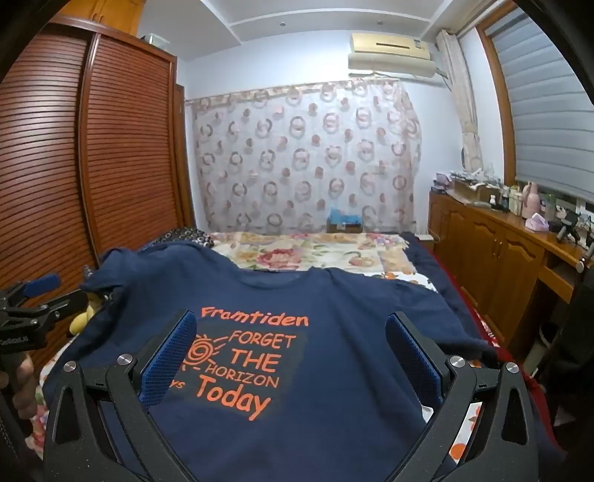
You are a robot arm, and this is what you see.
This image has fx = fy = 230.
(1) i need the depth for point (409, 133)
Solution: Looks like 174.0 cm.
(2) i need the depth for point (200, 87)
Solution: Looks like 187.6 cm.
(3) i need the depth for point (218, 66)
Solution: Looks like 177.8 cm.
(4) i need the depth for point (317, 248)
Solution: Looks like 134.4 cm.
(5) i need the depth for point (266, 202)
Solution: Looks like 219.4 cm.
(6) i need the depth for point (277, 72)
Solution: Looks like 174.0 cm.
